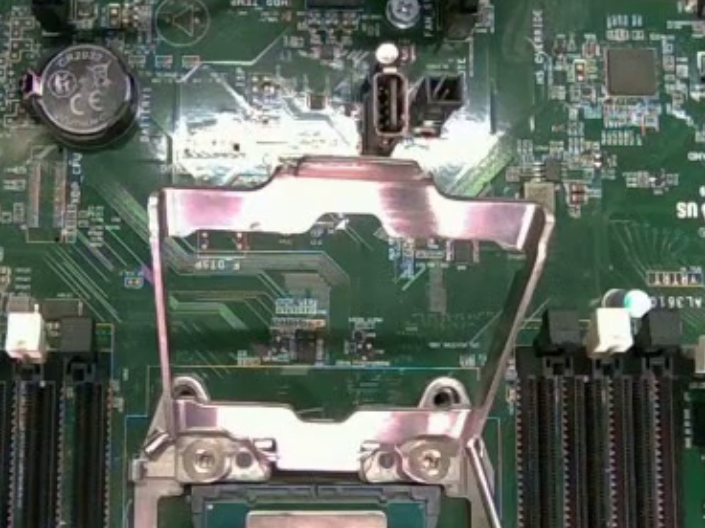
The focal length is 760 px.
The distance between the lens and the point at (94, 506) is 15.1 cm.
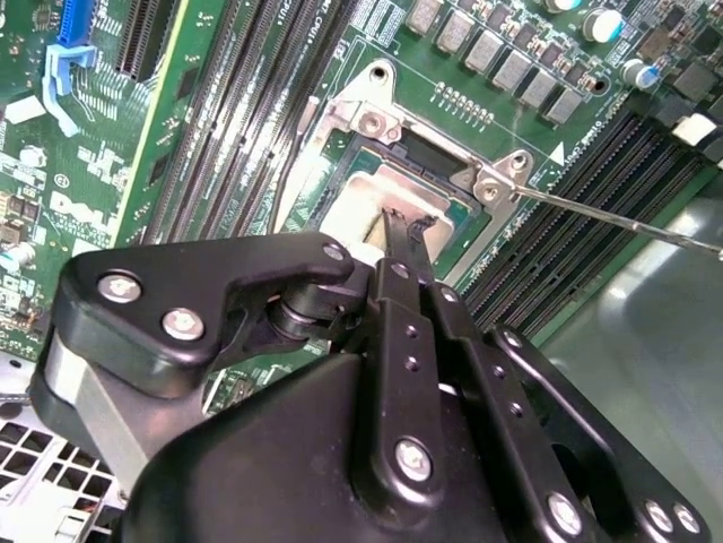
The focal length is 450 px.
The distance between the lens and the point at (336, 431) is 6.8 cm.
